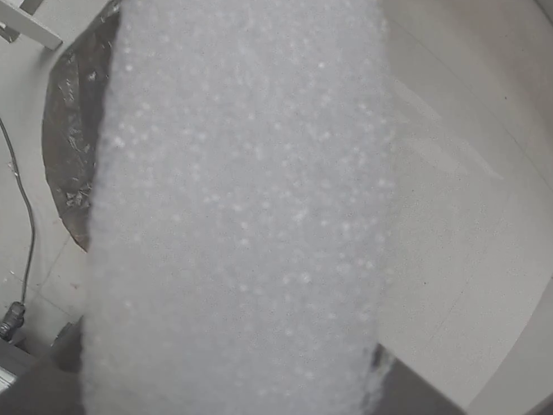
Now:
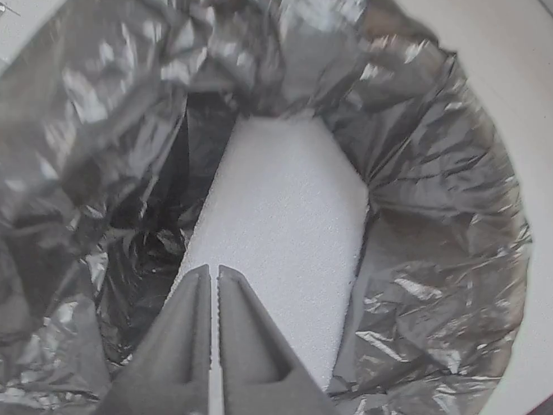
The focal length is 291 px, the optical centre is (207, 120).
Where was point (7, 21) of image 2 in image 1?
[51, 2]
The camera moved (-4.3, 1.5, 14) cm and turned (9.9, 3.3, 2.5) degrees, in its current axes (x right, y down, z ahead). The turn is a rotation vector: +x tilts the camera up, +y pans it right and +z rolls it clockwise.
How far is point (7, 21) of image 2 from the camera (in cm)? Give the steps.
In image 1: (51, 2)
Lens distortion: too large to triangulate
Depth by eye: about 34.0 cm
